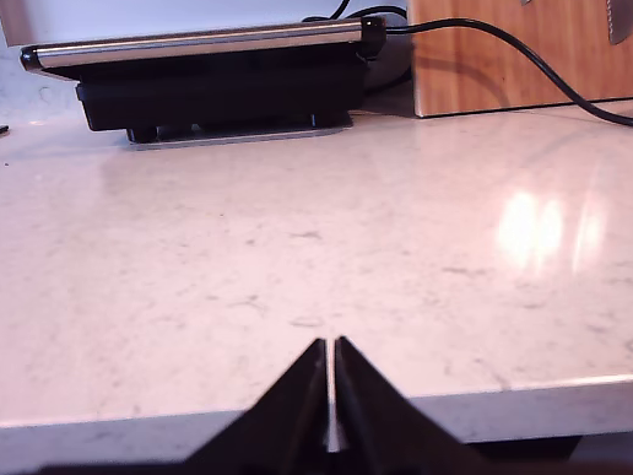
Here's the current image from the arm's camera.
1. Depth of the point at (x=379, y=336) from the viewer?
Somewhere near 18.2 cm.
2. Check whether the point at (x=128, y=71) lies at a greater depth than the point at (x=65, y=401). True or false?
True.
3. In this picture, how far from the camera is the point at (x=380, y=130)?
I'd estimate 50.1 cm.
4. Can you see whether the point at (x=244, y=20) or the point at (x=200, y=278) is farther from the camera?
The more distant is the point at (x=244, y=20).
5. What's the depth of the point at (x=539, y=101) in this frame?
Roughly 51.9 cm from the viewpoint.
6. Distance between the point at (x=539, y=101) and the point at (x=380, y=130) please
It comes to 15.3 cm.
